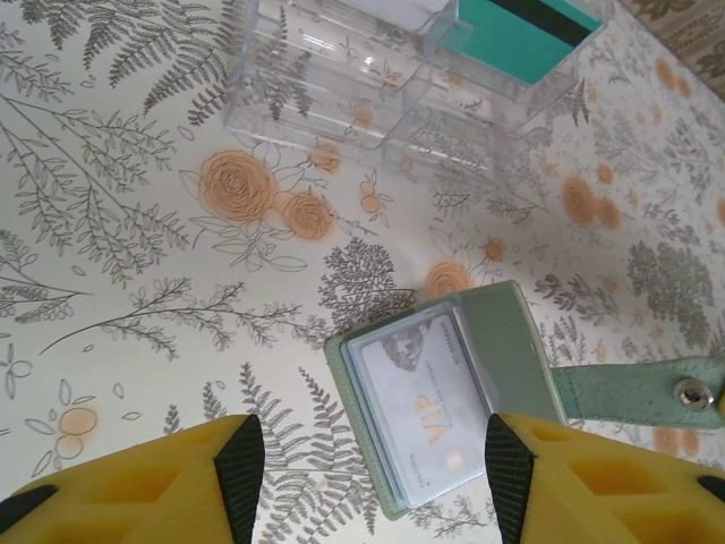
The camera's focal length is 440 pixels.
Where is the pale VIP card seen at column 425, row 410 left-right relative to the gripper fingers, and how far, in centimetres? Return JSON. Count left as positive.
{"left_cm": -3.0}
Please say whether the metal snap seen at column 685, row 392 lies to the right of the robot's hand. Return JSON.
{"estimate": true}
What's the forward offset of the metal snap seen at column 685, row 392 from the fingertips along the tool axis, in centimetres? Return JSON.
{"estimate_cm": 4.1}
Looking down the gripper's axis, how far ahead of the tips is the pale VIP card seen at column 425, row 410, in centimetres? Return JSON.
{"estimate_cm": 11.3}
